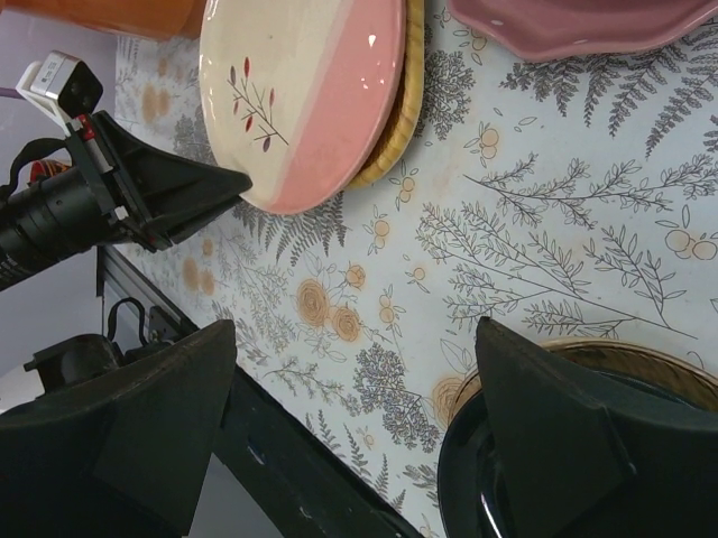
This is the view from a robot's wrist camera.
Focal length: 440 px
Query: I want to know how far point x=452, y=101 is from point x=535, y=283. (in metres)
Result: Roughly 0.115 m.
Query: Can you estimate how far point x=415, y=441 is from point x=689, y=161? (in metres)
Result: Roughly 0.227 m.
Query: Depth-wise, point x=548, y=325 or point x=689, y=161: which comes first?
Result: Point x=689, y=161.
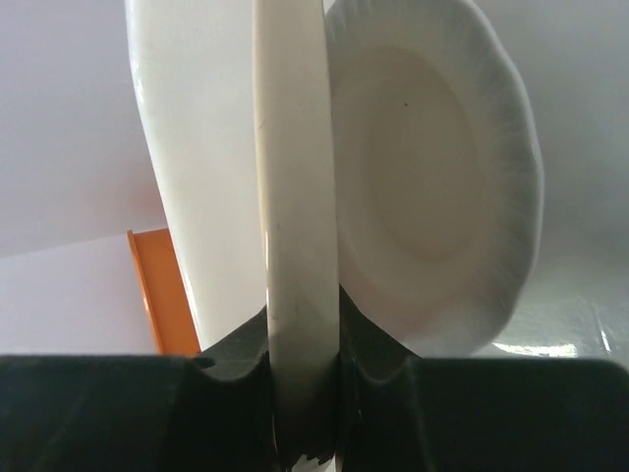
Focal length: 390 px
Query: I want to know how far point x=300, y=377 is from point x=316, y=408. (in metres)
Result: Roughly 0.009 m.
Query: Can you estimate how far point x=607, y=354 is from point x=293, y=115? (in metres)
Result: Roughly 0.152 m.
Query: Depth-wise, point x=316, y=408 or point x=92, y=372: which comes first?
Result: Point x=92, y=372.
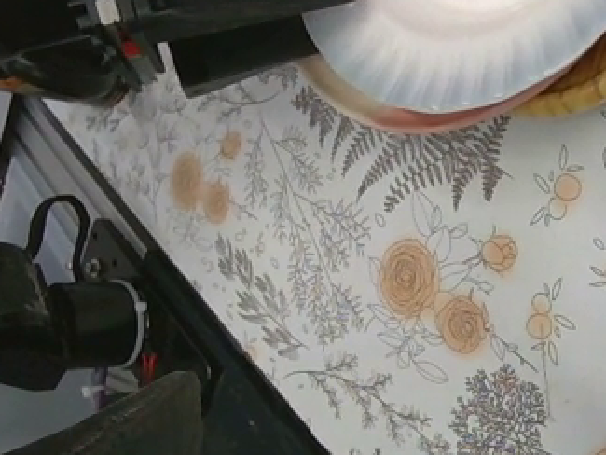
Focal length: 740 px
Query: I want to know how far point x=168, y=194 is from point x=358, y=289. (in metres)
Result: Roughly 0.204 m.
Query: Can you estimate how far point x=532, y=146 is from point x=122, y=297? (in metres)
Result: Roughly 0.325 m.
Query: Depth-wise, point x=122, y=297 or point x=532, y=146: which comes first?
Result: Point x=532, y=146.
